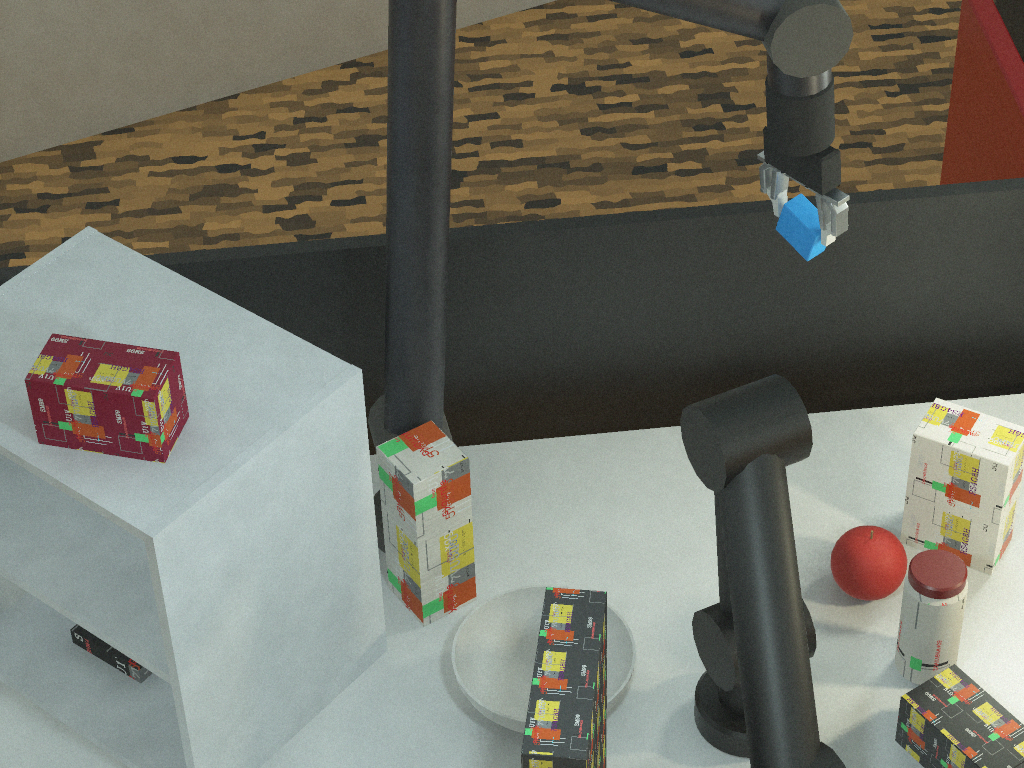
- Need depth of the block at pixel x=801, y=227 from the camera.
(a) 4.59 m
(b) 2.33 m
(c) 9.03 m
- b
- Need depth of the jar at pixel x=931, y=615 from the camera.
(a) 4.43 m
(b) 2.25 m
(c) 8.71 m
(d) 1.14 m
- b
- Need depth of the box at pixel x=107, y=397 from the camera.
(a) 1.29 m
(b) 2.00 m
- b
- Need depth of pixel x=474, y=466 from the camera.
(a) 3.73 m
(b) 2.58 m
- b
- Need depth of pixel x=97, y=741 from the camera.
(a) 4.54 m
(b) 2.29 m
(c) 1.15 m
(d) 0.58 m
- b
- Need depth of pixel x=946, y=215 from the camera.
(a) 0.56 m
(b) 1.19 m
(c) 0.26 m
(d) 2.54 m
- d
